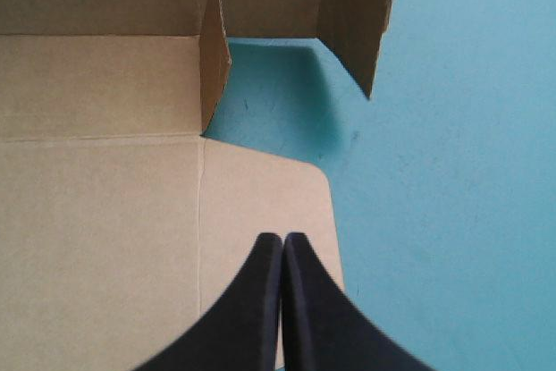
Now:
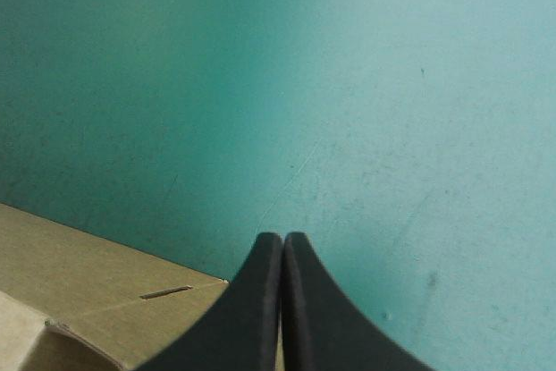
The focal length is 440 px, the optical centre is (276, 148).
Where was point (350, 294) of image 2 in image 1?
[293, 140]
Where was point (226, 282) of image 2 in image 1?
[188, 120]
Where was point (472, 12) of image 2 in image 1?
out of view
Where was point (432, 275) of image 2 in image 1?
[355, 133]
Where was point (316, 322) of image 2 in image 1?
on the gripper
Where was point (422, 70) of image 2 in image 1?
hidden
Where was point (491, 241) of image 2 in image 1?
[397, 113]
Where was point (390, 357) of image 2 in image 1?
on the gripper
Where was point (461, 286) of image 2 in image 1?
[377, 139]
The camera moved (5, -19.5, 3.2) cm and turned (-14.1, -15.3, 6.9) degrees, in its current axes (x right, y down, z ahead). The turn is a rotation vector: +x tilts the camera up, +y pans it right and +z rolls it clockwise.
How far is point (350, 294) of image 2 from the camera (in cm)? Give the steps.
Same point in image 1: (293, 140)
Lens distortion: small
With the camera's turn undone = (293, 140) rotated by (14.1, 15.3, -6.9) degrees = (410, 16)
Parallax in y = 16 − 294 = -278 px
Pixels from centre = 16 − 148 = -132 px
Depth = (focal length × move down − pixels from centre × move ahead) / parallax = (440 × (-19.5) − (-132) × 3.2) / (-278) = (-8580 − (-422.4)) / (-278) = -8157.6 / (-278) = 29.3 cm
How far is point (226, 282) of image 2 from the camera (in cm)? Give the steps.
Same point in image 1: (188, 120)
Lens distortion: small
With the camera's turn undone = (188, 120) rotated by (14.1, 15.3, -6.9) degrees = (296, 13)
Parallax in y = 13 − 282 = -269 px
Pixels from centre = 13 − 148 = -135 px
Depth = (focal length × move down − pixels from centre × move ahead) / parallax = (440 × (-19.5) − (-135) × 3.2) / (-269) = (-8580 − (-432)) / (-269) = -8148 / (-269) = 30.3 cm
